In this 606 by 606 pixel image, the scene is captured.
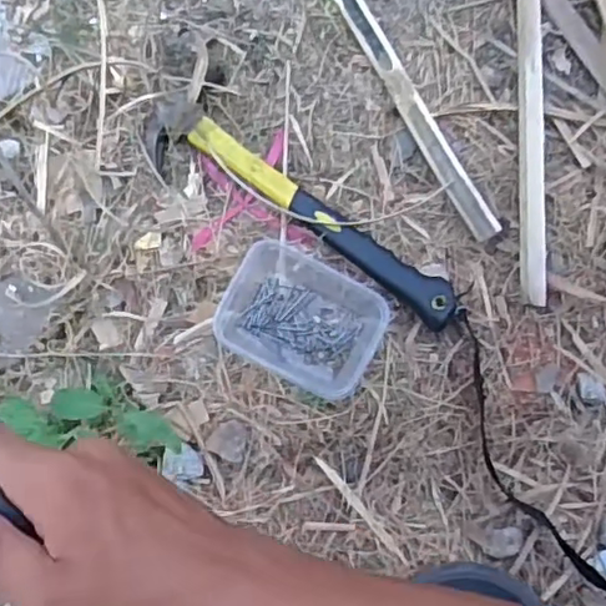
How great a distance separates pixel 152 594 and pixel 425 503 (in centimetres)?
28.7

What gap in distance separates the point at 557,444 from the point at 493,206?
18.3 cm

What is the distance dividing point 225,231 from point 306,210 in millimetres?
64

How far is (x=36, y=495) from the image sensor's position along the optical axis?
28.0cm

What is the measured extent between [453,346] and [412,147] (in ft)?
0.506

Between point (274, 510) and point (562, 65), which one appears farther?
point (562, 65)

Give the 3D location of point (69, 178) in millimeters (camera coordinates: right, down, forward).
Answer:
(-175, -93, 534)

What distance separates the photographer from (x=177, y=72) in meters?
0.546

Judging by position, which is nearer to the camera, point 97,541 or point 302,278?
point 97,541

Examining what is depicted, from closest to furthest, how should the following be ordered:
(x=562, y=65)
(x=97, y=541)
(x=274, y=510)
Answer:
1. (x=97, y=541)
2. (x=274, y=510)
3. (x=562, y=65)

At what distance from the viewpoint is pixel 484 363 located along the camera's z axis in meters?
0.530

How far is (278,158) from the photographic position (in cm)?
53.7

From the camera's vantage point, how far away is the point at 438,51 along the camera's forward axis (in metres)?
0.555

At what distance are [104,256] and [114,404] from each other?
0.107 metres

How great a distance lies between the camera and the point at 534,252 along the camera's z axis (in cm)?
51.0

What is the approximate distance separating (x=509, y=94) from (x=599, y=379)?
0.752 feet

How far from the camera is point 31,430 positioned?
468mm

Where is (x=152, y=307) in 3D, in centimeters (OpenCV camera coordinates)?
(-11.1, 0.3, 52.4)

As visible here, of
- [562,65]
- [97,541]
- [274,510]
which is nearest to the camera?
[97,541]

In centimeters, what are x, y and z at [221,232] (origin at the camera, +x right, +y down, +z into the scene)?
(-6.1, -5.2, 53.2)

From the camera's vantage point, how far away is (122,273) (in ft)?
1.702

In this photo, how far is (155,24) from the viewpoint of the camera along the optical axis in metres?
0.565
